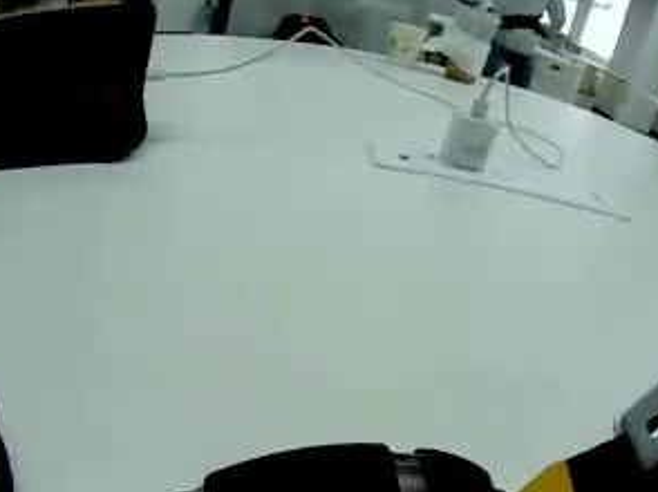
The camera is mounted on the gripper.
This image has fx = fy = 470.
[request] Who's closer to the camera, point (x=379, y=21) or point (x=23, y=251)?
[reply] Point (x=23, y=251)
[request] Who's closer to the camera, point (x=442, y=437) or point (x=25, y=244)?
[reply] Point (x=442, y=437)
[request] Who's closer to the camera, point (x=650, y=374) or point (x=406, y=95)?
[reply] Point (x=650, y=374)
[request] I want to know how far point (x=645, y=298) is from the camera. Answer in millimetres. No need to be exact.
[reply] 321 mm
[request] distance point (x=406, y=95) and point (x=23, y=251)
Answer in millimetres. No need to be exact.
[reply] 562 mm
